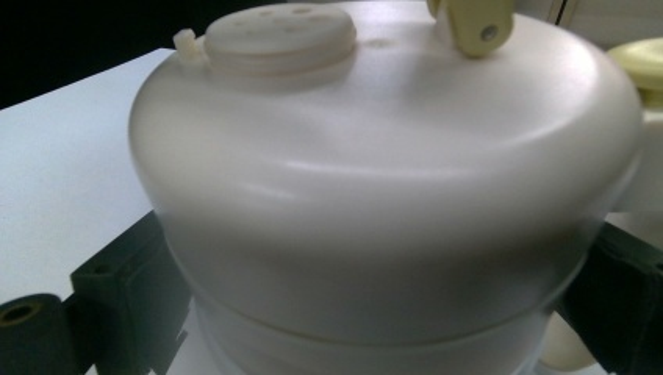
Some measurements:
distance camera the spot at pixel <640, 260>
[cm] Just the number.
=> 6.2
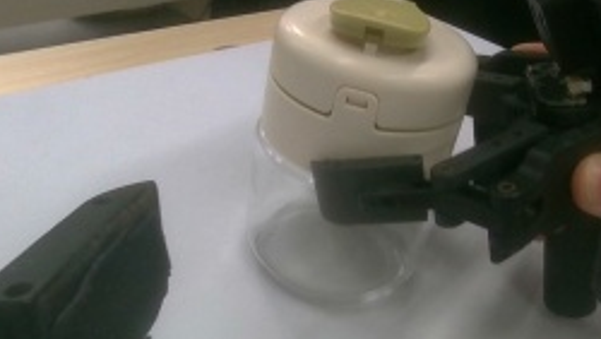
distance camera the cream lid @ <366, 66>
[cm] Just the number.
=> 17.0
